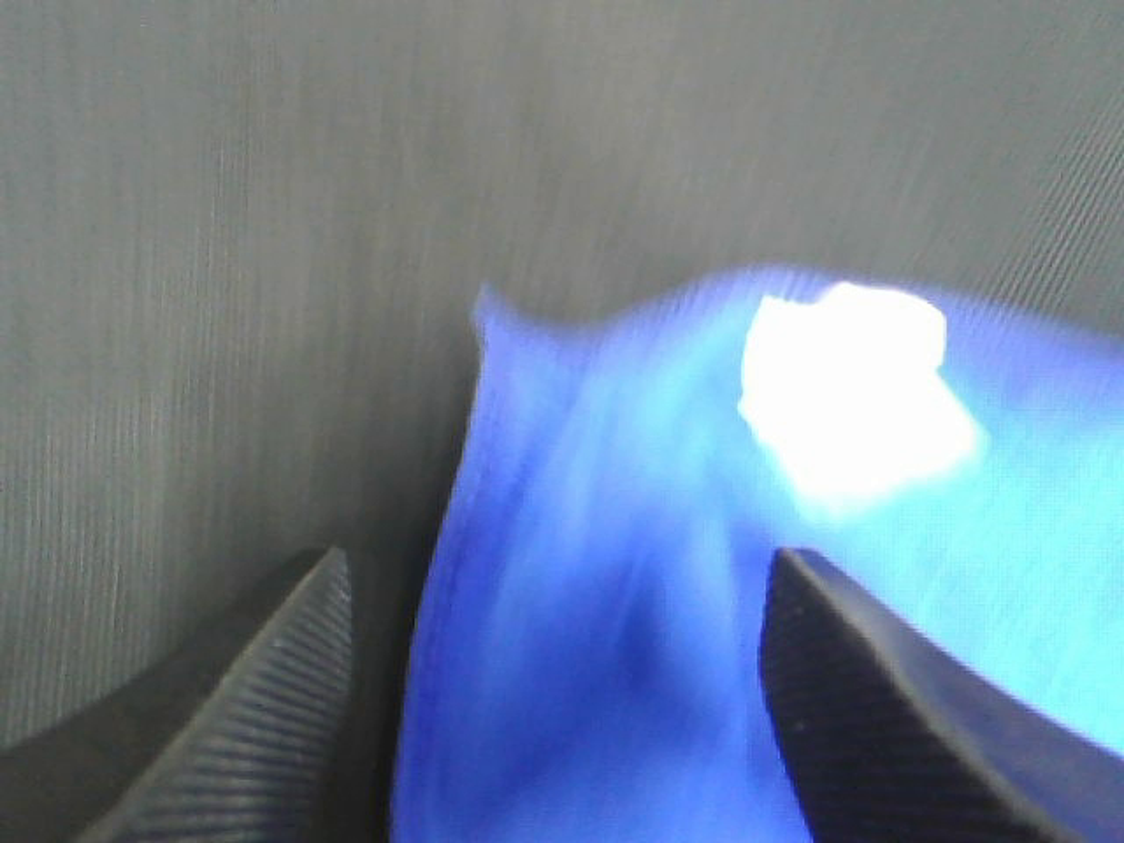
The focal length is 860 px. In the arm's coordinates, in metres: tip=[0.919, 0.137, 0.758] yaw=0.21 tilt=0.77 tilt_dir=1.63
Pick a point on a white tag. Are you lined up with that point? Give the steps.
White tag: at (852, 396)
Spot straight below the gripper: (540, 625)
Error right in the picture ≈ 0.058 m
Error up in the picture ≈ 0.042 m
Picture right, in the arm's axes = (cos(yaw), sin(yaw)) = (cos(0.21), sin(0.21)) = (0.978, 0.208)
Picture up, in the arm's axes = (-sin(yaw), cos(yaw)) = (-0.208, 0.978)
Move = error right × picture right + error up × picture up = 0.058 × (0.978, 0.208) + 0.042 × (-0.208, 0.978) = (0.048, 0.053) m
New position = tip + move = (0.919, 0.137) + (0.048, 0.053) = (0.967, 0.190) m
Length of the move = √(0.048² + 0.053²) = 0.072 m
Lined up (within 0.02 m)? 0.072 ≥ 0.02, so no
